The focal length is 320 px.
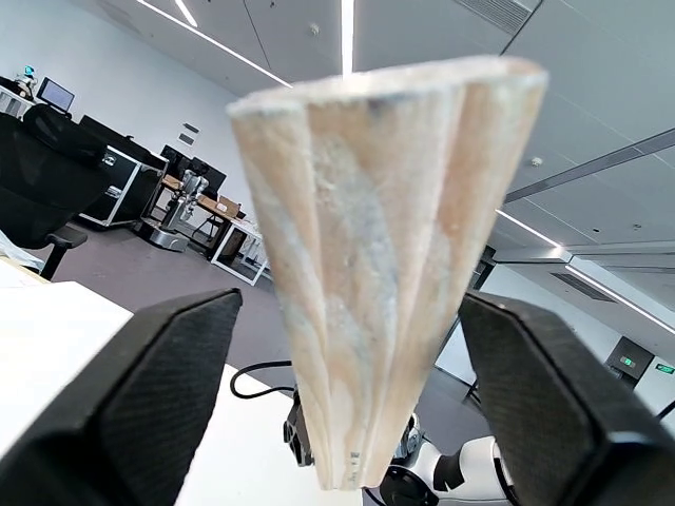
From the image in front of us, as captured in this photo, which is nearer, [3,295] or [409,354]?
[409,354]

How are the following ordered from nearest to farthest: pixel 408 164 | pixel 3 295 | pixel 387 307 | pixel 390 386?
pixel 408 164 → pixel 387 307 → pixel 390 386 → pixel 3 295

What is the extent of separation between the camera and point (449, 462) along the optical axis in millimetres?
368

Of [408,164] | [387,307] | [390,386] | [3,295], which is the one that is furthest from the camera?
[3,295]

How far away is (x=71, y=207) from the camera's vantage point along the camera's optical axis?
4.434 feet

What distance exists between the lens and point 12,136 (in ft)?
4.124

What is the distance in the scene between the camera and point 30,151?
50.65 inches

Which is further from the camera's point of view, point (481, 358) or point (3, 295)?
point (3, 295)

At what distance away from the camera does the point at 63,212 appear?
131.5cm

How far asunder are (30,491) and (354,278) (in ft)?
0.196

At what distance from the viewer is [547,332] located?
63mm

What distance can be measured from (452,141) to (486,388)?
55 mm

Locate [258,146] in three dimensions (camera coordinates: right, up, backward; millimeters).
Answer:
(-14, 22, -54)

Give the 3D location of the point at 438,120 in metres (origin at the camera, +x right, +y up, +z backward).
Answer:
(0.015, 0.025, -0.051)

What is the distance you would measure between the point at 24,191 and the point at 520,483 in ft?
5.923

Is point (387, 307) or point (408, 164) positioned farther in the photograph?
point (387, 307)

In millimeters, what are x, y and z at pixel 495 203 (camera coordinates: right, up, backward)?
(30, 14, -64)

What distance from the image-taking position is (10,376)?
38.1 cm

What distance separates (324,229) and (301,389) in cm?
7.1

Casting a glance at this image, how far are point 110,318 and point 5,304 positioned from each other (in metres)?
0.151

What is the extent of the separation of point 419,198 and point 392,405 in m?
0.076

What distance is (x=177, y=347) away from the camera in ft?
0.214

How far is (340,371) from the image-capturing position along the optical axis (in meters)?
0.096
